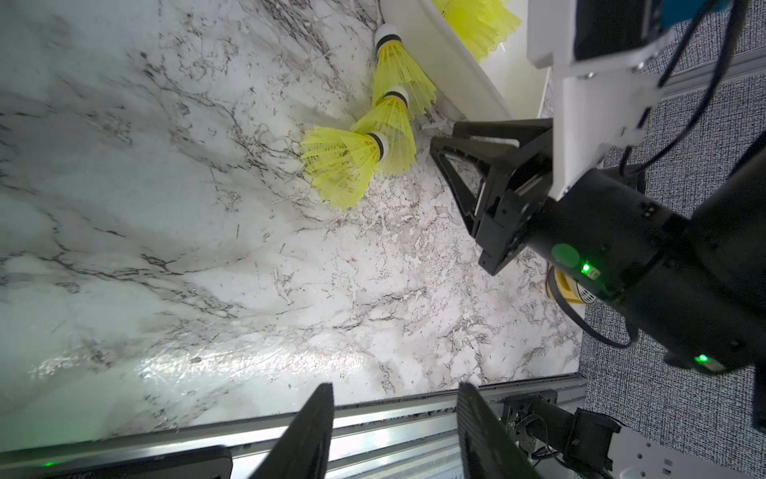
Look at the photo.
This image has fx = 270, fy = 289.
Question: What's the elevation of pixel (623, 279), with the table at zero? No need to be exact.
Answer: 20 cm

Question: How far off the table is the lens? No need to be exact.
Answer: 23 cm

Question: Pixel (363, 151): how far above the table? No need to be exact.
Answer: 4 cm

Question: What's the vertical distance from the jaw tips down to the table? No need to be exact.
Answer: 16 cm

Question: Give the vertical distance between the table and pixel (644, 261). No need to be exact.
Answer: 20 cm

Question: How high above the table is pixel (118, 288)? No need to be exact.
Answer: 0 cm

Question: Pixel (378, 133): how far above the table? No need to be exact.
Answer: 3 cm

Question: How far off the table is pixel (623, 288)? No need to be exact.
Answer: 20 cm

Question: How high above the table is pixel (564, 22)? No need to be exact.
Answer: 18 cm

